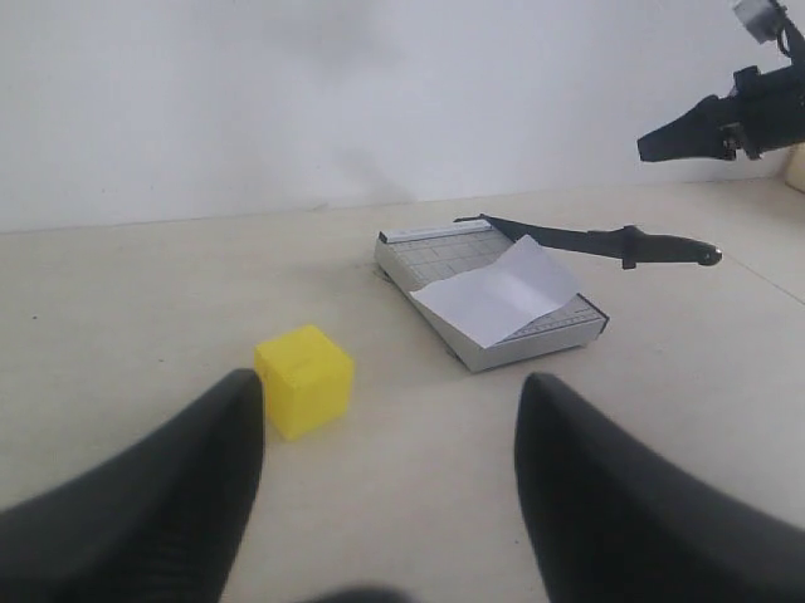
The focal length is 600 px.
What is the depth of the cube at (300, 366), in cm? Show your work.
Actual size ≈ 8.7 cm
Edges: (287, 333), (324, 425)
Size in pixels = √((324 - 287)² + (425 - 333)²) = 99 px
Distance from the camera = focal length × actual size / size in pixels = 600 × 8.7 / 99 = 52.7 cm
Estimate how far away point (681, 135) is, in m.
0.52
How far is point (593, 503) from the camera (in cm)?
8.9
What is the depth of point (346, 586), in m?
0.42
